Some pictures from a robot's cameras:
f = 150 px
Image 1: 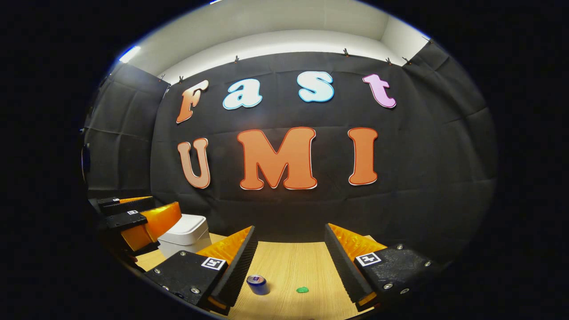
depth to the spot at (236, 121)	66 centimeters.
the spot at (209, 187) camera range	68 centimeters.
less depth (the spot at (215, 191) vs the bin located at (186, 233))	The bin located at (186, 233).
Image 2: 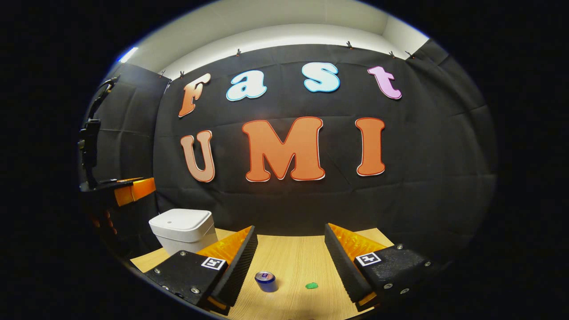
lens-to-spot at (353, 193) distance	59 centimeters.
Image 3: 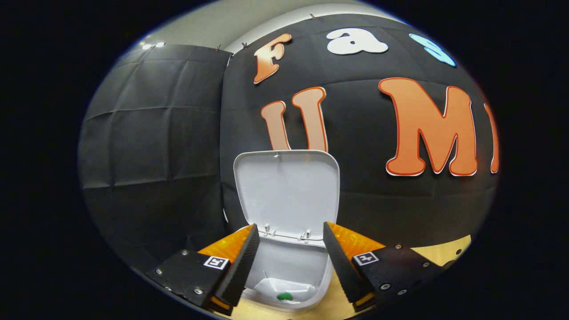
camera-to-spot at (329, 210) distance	23 centimeters.
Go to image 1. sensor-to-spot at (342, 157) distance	60 centimeters.
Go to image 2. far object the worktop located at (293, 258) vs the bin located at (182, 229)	The worktop.
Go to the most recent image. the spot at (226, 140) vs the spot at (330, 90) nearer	The spot at (330, 90).
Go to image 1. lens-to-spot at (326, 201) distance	61 centimeters.
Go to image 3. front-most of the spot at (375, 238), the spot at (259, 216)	The spot at (259, 216).
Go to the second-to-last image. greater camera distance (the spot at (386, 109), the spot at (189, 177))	The spot at (189, 177).
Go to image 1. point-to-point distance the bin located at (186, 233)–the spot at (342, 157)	68 centimeters.
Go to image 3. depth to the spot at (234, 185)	59 centimeters.
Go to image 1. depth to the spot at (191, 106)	69 centimeters.
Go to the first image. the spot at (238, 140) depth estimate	66 centimeters.
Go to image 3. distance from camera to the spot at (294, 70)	45 centimeters.
